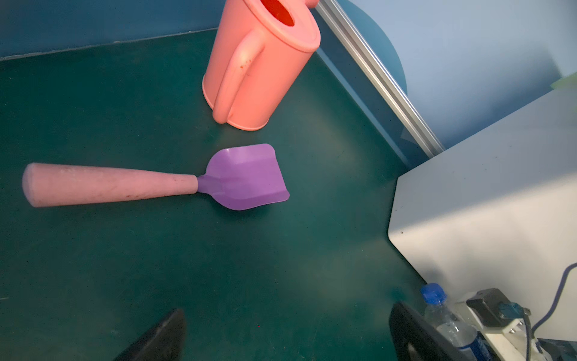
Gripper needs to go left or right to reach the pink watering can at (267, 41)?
Left
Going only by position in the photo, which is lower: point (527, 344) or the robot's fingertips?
Point (527, 344)
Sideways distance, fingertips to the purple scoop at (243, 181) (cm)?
Left 4.2 centimetres
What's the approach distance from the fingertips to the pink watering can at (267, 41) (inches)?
6.0 inches
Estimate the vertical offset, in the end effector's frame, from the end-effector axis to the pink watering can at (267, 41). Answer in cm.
Up 12.1 centimetres
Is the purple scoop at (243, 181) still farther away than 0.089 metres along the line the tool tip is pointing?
Yes
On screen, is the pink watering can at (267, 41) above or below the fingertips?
Above
